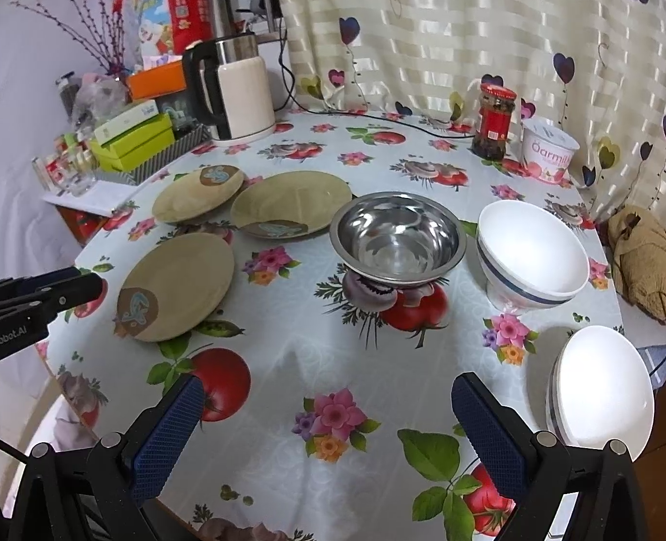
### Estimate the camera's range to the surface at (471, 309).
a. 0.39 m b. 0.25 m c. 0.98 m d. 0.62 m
b

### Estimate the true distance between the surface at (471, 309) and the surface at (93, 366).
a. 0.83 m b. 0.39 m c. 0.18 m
b

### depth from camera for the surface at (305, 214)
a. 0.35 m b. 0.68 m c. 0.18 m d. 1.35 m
a

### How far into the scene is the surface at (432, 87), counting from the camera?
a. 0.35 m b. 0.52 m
b

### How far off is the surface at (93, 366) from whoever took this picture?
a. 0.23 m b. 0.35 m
a

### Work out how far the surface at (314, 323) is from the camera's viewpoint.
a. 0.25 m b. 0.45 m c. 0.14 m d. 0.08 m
a

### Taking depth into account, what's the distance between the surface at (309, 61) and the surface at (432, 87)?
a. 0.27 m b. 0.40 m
a

